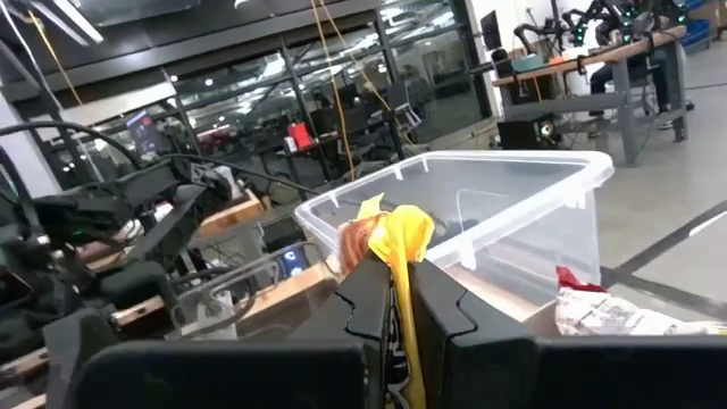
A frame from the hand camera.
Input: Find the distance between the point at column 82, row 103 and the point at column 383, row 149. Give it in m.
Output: 3.36
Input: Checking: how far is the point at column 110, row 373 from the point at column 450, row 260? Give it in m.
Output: 0.18
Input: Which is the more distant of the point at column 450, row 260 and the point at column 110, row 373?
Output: point at column 450, row 260
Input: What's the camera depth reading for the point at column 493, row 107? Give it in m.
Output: 5.40
